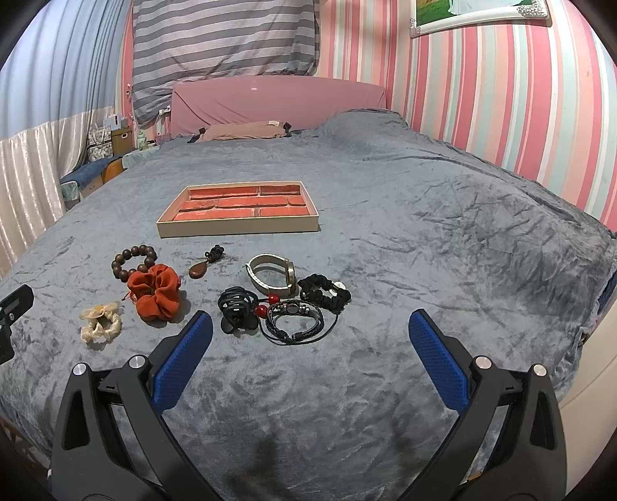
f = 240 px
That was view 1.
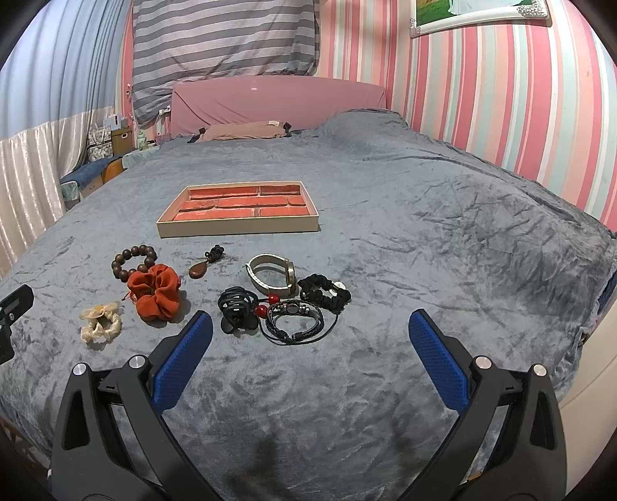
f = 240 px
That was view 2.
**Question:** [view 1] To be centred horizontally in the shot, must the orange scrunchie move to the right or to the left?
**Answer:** right

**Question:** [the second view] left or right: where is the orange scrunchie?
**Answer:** left

